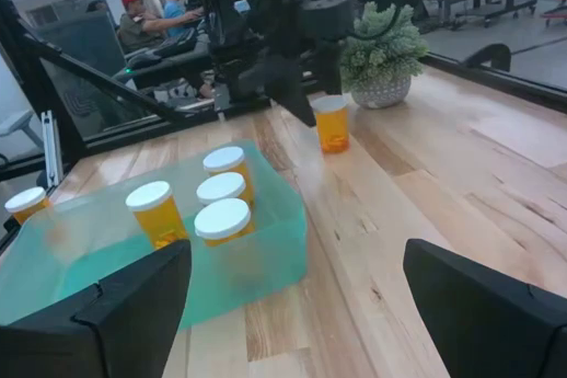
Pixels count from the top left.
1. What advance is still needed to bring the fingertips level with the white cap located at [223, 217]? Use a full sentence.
To be level with the white cap located at [223, 217], the gripper must still advance 15.1cm.
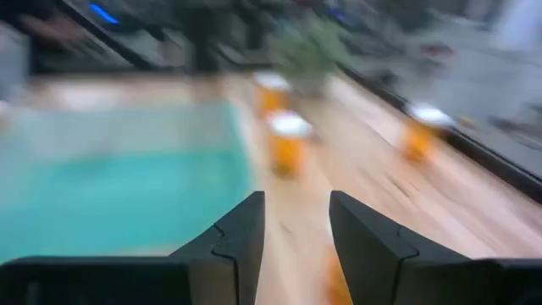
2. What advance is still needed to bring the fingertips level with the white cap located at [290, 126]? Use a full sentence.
To be level with the white cap located at [290, 126], the gripper must still advance 20.5cm.
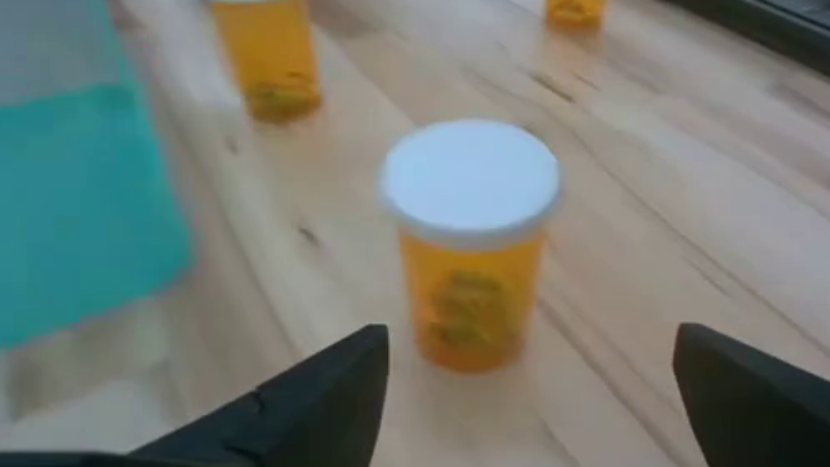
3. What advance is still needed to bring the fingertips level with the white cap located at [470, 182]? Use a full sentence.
To be level with the white cap located at [470, 182], the gripper must still advance 3.8cm.
